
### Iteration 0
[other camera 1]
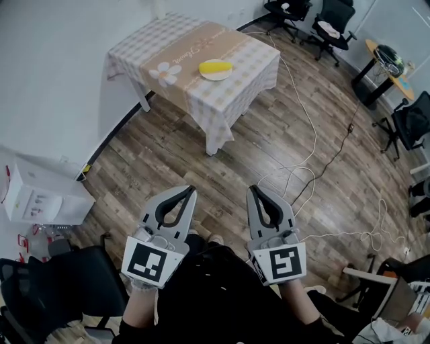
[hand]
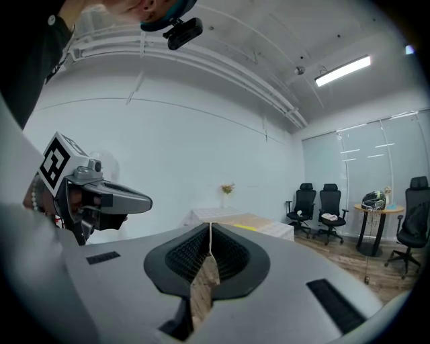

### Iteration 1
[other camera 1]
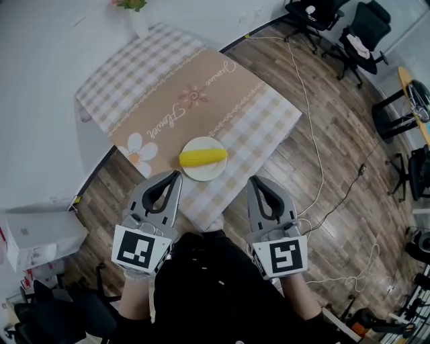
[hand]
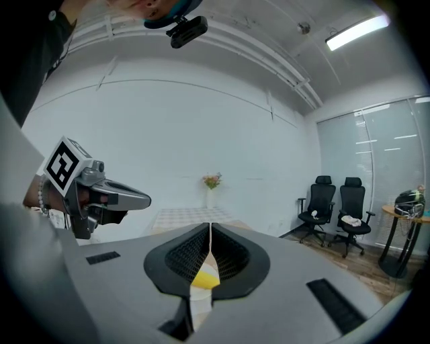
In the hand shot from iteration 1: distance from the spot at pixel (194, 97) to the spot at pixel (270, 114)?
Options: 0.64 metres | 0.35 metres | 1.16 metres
1.16 metres
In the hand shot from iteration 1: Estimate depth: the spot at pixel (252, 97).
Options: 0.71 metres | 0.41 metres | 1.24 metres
1.24 metres
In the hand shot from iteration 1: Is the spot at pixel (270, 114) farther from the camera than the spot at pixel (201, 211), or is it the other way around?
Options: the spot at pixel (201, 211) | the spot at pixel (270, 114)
the spot at pixel (270, 114)
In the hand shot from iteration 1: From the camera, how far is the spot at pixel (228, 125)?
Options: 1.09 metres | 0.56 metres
1.09 metres
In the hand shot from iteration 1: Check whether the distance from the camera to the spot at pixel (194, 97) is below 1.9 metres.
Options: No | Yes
Yes
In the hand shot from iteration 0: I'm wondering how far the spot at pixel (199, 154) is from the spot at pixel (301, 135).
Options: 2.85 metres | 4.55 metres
2.85 metres
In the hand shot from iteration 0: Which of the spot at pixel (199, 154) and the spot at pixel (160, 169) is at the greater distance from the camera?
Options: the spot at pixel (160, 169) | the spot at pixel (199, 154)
the spot at pixel (199, 154)
